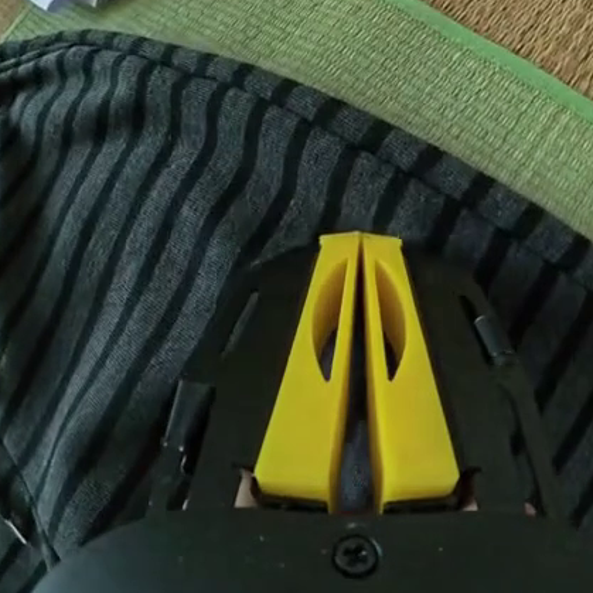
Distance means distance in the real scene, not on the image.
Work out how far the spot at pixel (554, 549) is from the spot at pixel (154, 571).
~5.6 centimeters
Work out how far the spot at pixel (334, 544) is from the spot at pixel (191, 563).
~2.0 centimeters
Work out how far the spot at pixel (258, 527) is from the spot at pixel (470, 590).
~3.0 centimeters
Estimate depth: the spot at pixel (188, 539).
About 5.1 centimeters.
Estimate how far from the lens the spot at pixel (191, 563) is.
4.9 centimeters or so.
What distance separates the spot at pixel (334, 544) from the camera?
Looks like 5.0 centimeters.
